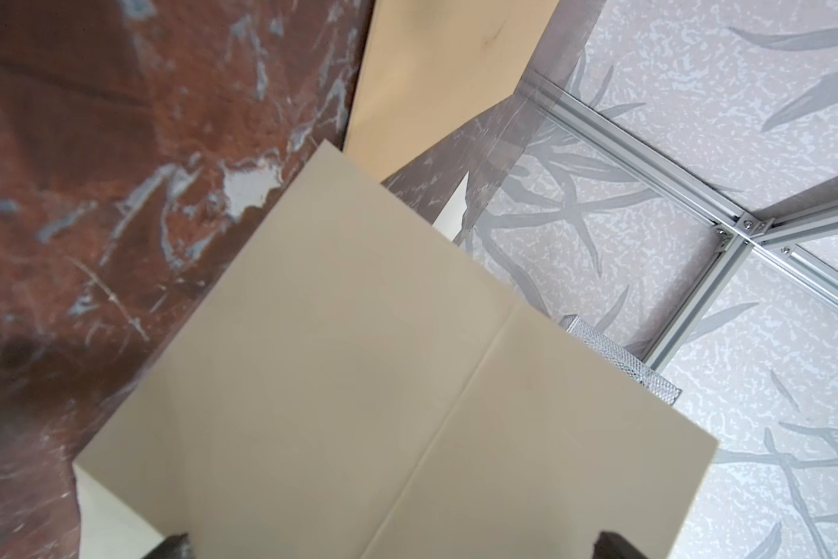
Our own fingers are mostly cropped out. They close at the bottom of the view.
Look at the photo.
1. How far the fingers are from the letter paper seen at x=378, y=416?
3.1 cm
